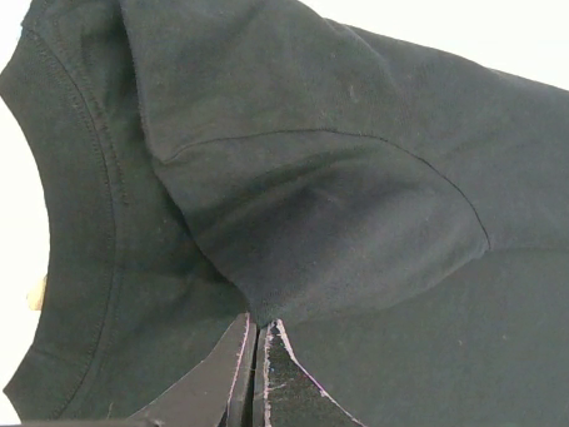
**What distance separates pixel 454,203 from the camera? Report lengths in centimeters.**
30 cm

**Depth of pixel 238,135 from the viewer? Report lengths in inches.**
9 in

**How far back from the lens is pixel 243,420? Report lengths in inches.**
3 in

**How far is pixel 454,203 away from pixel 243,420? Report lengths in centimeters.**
25 cm

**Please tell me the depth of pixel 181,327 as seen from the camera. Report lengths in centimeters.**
24 cm

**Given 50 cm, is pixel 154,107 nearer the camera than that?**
yes

